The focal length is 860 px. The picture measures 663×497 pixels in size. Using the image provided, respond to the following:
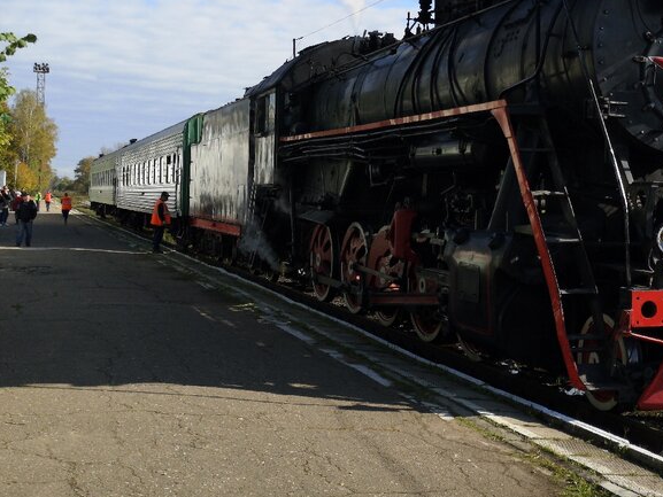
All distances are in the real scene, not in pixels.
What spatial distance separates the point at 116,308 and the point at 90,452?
6.61 meters

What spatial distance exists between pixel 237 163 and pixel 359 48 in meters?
4.29

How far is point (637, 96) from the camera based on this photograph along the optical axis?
21.7 feet

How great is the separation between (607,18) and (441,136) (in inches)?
91.9

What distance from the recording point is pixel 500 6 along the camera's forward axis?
8.57 meters

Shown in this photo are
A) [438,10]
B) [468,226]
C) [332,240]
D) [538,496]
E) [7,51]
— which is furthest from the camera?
[7,51]

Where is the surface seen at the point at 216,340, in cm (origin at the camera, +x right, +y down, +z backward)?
(-121, 97, -981)

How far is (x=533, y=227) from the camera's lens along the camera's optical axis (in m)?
6.52

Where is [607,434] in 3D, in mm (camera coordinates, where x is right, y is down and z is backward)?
(1912, 1285, -5948)

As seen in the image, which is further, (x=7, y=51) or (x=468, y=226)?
(x=7, y=51)

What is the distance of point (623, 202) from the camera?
629cm

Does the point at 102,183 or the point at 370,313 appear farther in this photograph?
the point at 102,183

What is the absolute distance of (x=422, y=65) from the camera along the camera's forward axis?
9.68m

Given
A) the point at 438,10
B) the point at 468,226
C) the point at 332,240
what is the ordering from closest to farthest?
the point at 468,226
the point at 438,10
the point at 332,240

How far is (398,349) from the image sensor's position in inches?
367

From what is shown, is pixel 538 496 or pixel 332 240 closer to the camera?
pixel 538 496

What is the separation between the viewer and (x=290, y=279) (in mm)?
15345

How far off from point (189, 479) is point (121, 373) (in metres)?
3.01

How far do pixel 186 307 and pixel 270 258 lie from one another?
261 centimetres

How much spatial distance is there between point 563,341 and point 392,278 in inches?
151

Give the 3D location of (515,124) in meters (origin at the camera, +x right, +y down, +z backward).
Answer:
(1.54, -1.04, -7.08)

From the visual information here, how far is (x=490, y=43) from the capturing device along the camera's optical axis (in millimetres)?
8201

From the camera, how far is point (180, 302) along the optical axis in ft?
42.5
